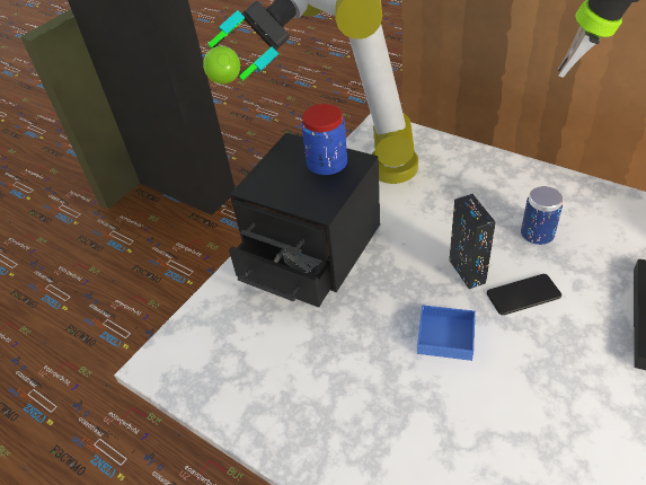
[request] Is the spot at pixel x=412, y=51 nearer to the point the photo was taken from than the spot at pixel x=391, y=240?
a: No
b: Yes
[reply] a
[request] Does the gap between the lens and the jar at x=325, y=139 exceed 2 m?
a: Yes
b: No
[reply] b
[request] Which has the larger depth value, the spot at pixel x=421, y=316 or the spot at pixel x=620, y=447?
a: the spot at pixel x=421, y=316
b: the spot at pixel x=620, y=447
[reply] a
